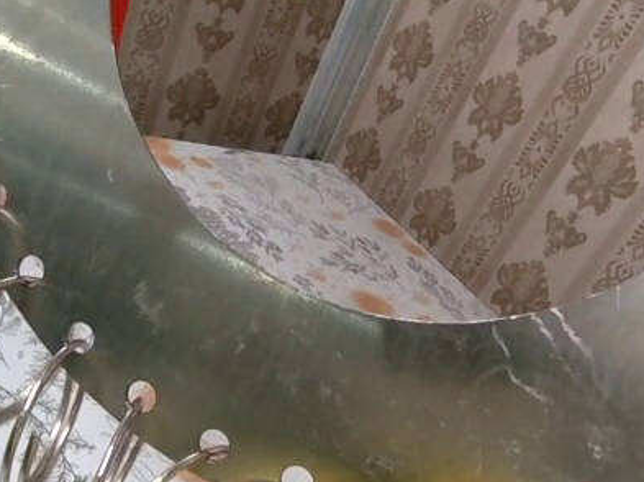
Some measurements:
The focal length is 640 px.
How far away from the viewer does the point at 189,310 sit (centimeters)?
around 8.5 cm
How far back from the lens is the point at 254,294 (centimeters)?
around 8.4 cm
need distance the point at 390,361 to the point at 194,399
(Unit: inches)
around 1.1 in
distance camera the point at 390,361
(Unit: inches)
around 3.2 in
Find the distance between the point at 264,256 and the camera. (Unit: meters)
around 0.538 m
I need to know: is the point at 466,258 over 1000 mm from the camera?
nope
